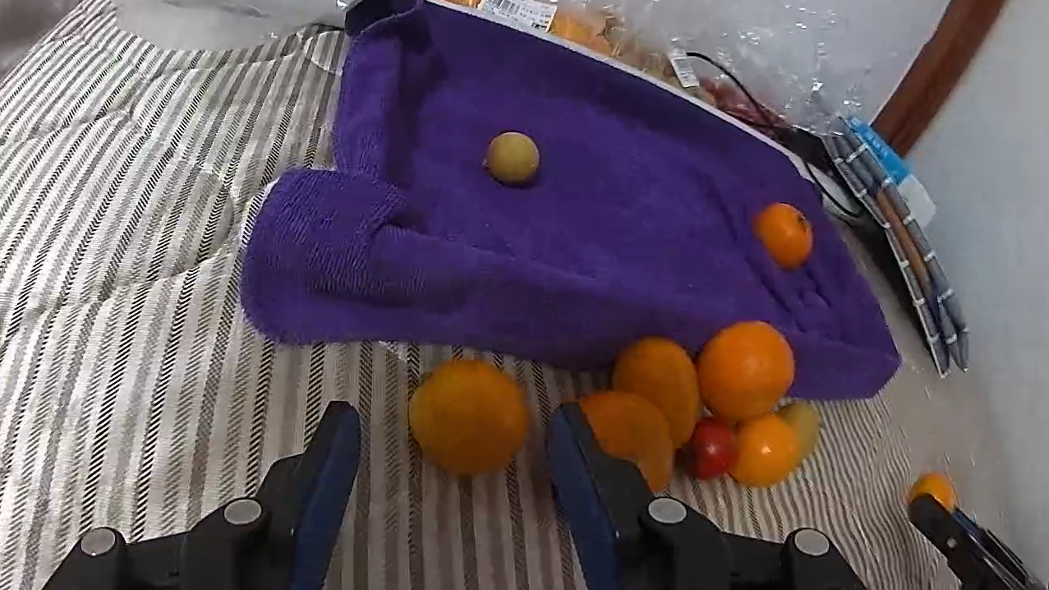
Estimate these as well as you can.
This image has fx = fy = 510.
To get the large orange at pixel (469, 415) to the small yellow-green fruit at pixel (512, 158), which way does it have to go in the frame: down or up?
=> up
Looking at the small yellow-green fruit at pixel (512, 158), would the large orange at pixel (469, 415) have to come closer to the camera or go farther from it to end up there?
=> farther
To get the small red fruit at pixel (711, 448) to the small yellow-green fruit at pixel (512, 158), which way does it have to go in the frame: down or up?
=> up
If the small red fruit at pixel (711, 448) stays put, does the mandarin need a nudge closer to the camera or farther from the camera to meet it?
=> closer
